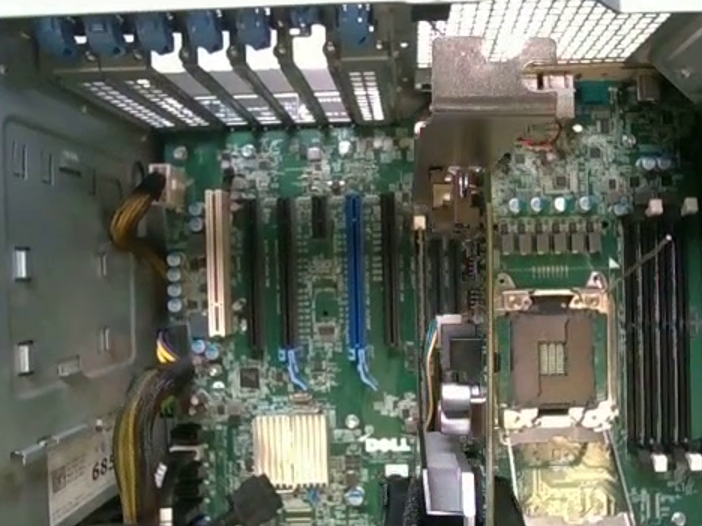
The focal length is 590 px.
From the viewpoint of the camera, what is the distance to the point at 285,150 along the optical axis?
36.5 centimetres

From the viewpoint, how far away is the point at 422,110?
1.170 ft

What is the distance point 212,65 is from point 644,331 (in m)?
0.276

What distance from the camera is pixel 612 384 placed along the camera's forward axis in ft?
1.112

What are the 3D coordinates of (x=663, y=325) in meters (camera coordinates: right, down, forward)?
(0.185, 0.037, 0.333)

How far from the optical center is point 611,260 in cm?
34.1

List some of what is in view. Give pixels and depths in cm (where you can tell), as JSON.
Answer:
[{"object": "bare processor socket", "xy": [552, 360], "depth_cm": 34.3}, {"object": "motherboard", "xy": [320, 360], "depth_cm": 35.9}, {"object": "gpu", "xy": [447, 375]}, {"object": "bracket", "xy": [491, 119]}]

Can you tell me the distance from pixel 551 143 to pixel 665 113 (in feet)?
0.233

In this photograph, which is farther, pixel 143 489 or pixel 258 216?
pixel 258 216

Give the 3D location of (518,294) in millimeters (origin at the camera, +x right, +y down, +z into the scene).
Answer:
(99, 19, 343)

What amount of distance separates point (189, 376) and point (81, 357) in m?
0.052

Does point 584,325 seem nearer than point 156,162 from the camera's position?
Yes

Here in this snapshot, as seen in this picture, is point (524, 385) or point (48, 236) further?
point (524, 385)

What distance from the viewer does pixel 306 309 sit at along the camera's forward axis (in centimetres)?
36.1

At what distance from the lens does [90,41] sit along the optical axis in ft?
0.824

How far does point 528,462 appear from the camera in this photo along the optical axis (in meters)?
0.344

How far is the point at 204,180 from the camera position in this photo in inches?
14.54

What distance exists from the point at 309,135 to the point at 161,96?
9.3 cm
